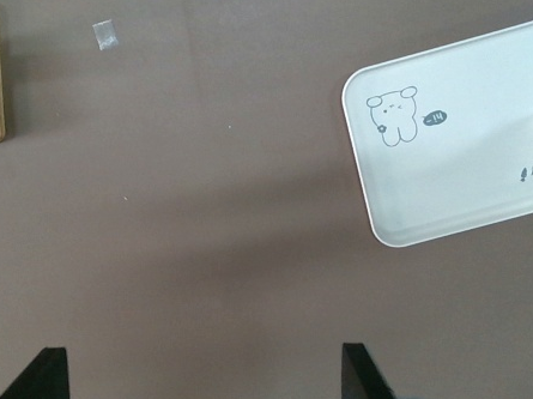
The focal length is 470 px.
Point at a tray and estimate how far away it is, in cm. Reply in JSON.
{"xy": [447, 141], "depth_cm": 54.6}
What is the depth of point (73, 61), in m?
0.536
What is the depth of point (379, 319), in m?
0.587
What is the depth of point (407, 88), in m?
0.536
